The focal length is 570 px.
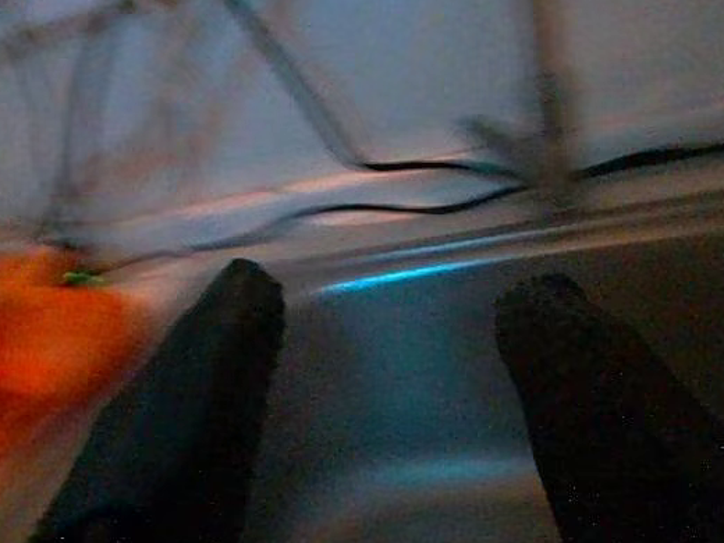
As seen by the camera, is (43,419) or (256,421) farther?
(43,419)

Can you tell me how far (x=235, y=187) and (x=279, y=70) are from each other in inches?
4.21

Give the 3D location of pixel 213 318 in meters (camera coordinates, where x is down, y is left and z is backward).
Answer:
(0.007, 0.022, -0.080)

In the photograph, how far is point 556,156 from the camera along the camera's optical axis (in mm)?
345

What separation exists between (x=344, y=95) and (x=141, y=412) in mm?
366

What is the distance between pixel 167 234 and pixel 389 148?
21.0cm

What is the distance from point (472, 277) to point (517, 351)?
254mm

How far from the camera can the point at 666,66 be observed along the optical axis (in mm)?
356

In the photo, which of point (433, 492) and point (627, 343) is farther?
point (433, 492)

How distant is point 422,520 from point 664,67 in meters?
0.339

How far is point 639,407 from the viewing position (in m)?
0.066

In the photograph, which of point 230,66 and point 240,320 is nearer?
point 240,320

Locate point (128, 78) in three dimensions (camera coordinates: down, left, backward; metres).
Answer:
(-0.147, 0.178, -0.414)

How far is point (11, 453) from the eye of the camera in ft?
0.918

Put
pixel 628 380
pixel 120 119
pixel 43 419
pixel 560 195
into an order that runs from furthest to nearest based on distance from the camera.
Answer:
1. pixel 120 119
2. pixel 560 195
3. pixel 43 419
4. pixel 628 380

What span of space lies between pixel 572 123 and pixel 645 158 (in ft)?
0.178

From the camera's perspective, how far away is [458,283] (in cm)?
35.1

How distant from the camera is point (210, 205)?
468 millimetres

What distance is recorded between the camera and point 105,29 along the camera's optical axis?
0.396m

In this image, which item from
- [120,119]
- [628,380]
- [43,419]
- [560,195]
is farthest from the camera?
[120,119]

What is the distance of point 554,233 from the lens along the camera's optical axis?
13.52 inches

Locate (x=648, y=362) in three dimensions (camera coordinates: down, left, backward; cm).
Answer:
(1.2, -3.8, -7.4)

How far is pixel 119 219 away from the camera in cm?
48.3
